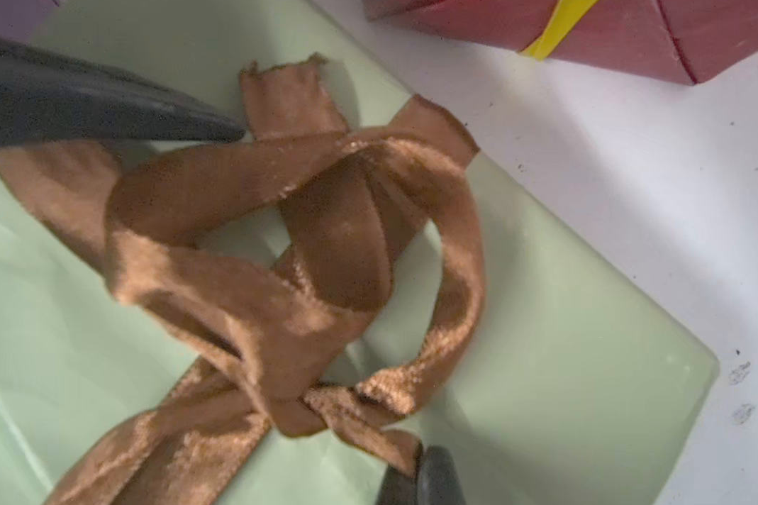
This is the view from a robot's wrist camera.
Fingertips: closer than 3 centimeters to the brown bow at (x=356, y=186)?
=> No
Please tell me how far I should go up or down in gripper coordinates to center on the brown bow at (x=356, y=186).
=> 4.3 centimeters up
